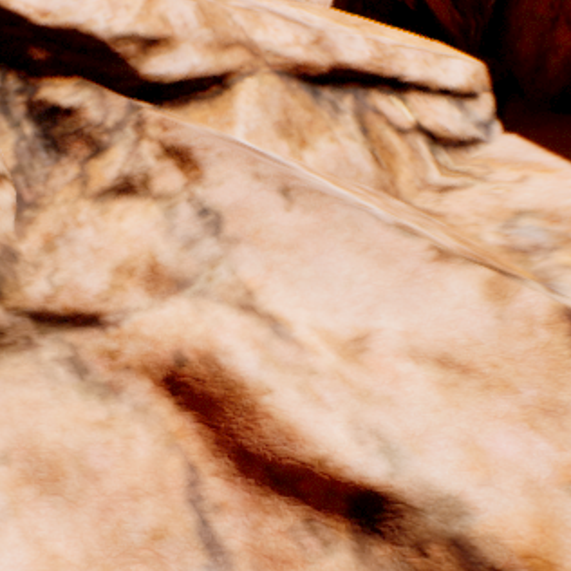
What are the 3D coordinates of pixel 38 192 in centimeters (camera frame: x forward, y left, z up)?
(518, 222, 80)

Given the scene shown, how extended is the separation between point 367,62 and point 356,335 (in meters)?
4.53

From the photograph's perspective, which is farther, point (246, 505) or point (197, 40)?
point (197, 40)

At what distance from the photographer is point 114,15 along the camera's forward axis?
6.83m

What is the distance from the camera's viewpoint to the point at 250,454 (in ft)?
9.97

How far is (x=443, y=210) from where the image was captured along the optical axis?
18.3 ft

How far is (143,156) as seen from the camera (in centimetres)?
519

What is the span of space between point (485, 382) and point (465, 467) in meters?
0.55

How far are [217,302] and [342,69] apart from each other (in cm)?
398

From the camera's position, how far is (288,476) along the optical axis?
2.91m

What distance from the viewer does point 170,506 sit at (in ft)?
9.33

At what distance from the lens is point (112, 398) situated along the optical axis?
11.4 feet

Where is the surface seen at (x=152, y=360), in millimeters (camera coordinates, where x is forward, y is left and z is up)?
(3670, 874, -500)

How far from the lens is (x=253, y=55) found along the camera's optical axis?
22.1ft

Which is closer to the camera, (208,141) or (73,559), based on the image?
(73,559)

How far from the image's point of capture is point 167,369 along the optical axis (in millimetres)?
3593

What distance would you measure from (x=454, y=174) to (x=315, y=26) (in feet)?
8.50

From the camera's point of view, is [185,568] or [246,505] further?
[246,505]

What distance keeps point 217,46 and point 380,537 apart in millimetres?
5603

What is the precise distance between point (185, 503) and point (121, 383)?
101 centimetres

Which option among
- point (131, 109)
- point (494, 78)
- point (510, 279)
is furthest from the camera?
point (494, 78)

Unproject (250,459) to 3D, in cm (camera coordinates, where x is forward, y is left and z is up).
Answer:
(301, 19, -95)

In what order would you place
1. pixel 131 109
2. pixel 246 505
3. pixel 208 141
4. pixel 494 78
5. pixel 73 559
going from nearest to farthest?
pixel 73 559 < pixel 246 505 < pixel 208 141 < pixel 131 109 < pixel 494 78
